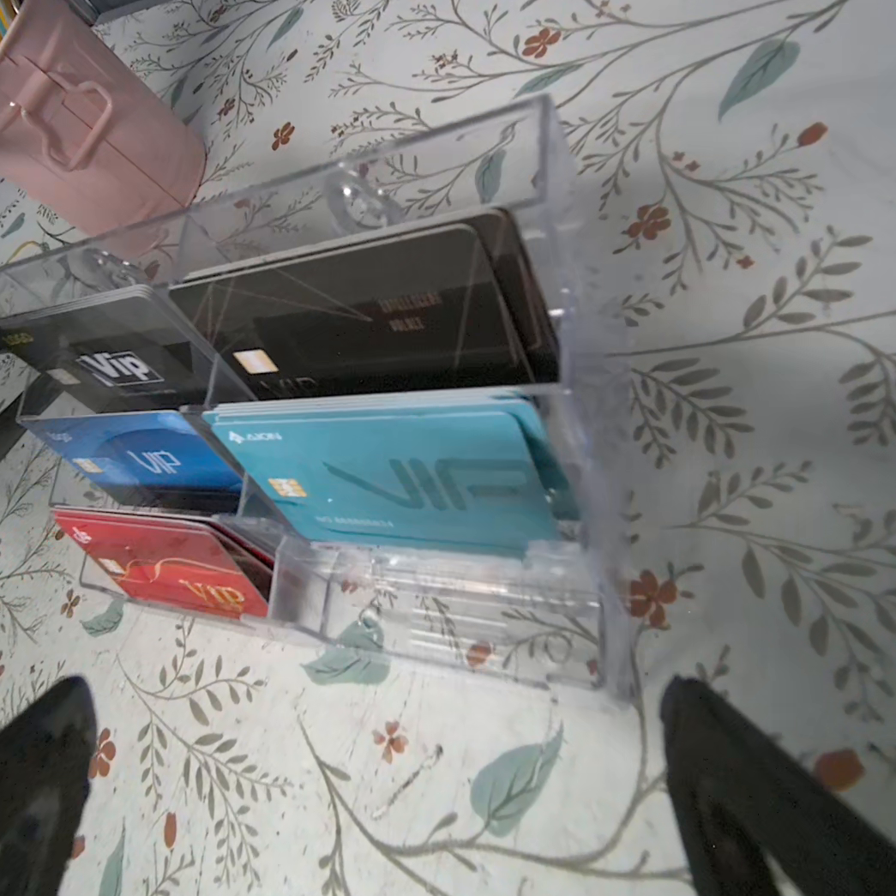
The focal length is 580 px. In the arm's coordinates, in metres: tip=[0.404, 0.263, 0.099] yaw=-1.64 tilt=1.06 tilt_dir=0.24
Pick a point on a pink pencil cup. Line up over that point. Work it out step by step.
Pink pencil cup: at (54, 117)
Spot straight below the gripper: (525, 716)
Error right in the image ~ -0.178 m
Error up in the image ~ 0.245 m
Image right, in the arm's axes = (cos(yaw), sin(yaw)) = (cos(-1.64), sin(-1.64)) = (-0.069, -0.998)
Image up, in the arm's axes = (-sin(yaw), cos(yaw)) = (0.998, -0.069)
Move = error right * image right + error up * image up = -0.178 * (-0.069, -0.998) + 0.245 * (0.998, -0.069) = (0.257, 0.161) m
Goal = tip + move = (0.404, 0.263) + (0.257, 0.161) = (0.661, 0.424) m
Length of the move = sqrt(0.257**2 + 0.161**2) = 0.303 m
Lined up already (within 0.02 m)? 0.303 >= 0.02, so no
